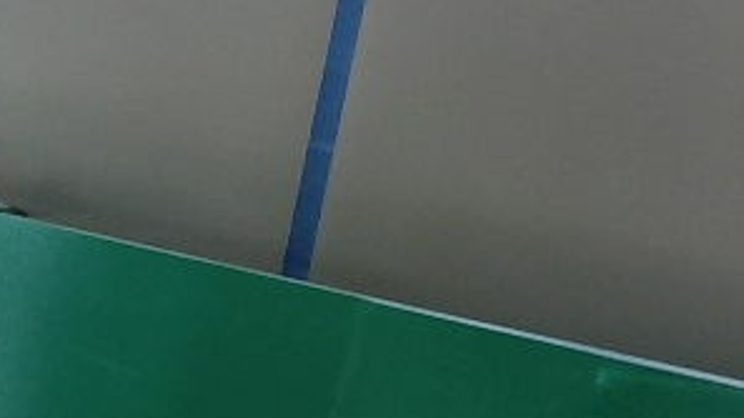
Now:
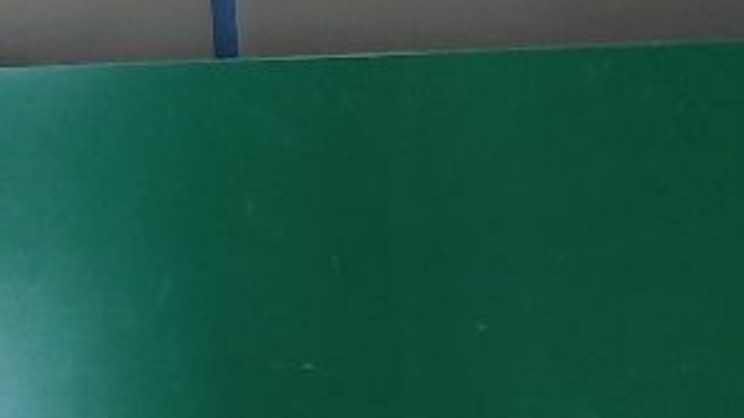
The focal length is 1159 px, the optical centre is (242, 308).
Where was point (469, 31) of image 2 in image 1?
[562, 303]
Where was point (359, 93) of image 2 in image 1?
[461, 365]
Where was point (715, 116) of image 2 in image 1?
out of view
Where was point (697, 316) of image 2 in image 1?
out of view
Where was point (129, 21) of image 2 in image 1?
[201, 192]
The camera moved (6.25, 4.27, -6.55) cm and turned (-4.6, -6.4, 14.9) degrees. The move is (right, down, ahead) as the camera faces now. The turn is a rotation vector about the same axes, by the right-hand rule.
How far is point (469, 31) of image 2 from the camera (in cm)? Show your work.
In image 1: (562, 303)
Lens distortion: small
Without the rotation = (562, 303) rotated by (4.6, 6.4, -14.9) degrees = (682, 105)
Shift in x = 682 - 469 = 213 px
Pixels from centre = 682 - 242 = 440 px
Depth = (focal length * move right - pixels from centre * move ahead) / shift = (1159 * 6.25 - 440 * (-6.55)) / 213 = (7243.75 - (-2882)) / 213 = 10125.75 / 213 = 47.5 cm
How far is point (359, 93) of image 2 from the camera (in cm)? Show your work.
In image 1: (461, 365)
Lens distortion: small
Without the rotation = (461, 365) rotated by (4.6, 6.4, -14.9) degrees = (593, 196)
Shift in x = 593 - 359 = 234 px
Pixels from centre = 593 - 242 = 351 px
Depth = (focal length * move right - pixels from centre * move ahead) / shift = (1159 * 6.25 - 351 * (-6.55)) / 234 = (7243.75 - (-2299.05)) / 234 = 9542.8 / 234 = 40.8 cm
